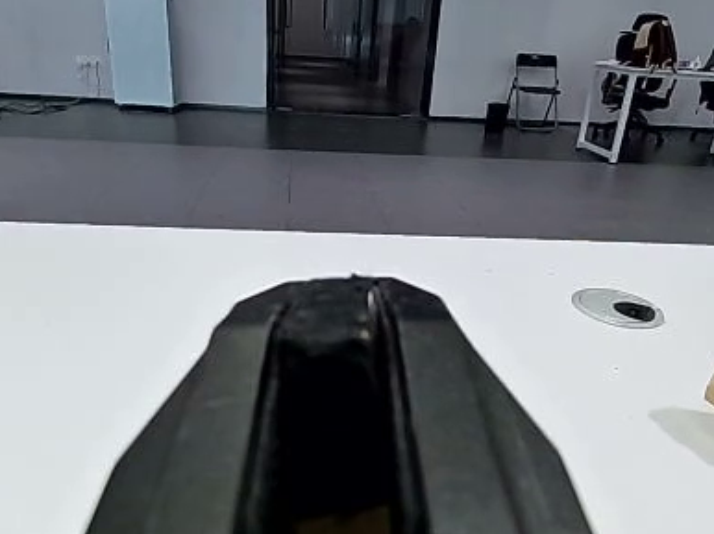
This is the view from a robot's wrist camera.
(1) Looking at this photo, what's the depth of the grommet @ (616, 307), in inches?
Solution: About 14.4 in from the camera.
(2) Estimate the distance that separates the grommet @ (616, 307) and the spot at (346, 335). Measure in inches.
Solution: Somewhere around 13.5 in.
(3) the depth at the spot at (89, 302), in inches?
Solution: Its depth is about 12.9 in.
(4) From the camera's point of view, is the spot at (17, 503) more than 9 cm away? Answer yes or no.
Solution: yes
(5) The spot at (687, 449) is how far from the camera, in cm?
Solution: Its depth is about 23.1 cm.
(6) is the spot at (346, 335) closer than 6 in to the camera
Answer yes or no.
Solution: yes
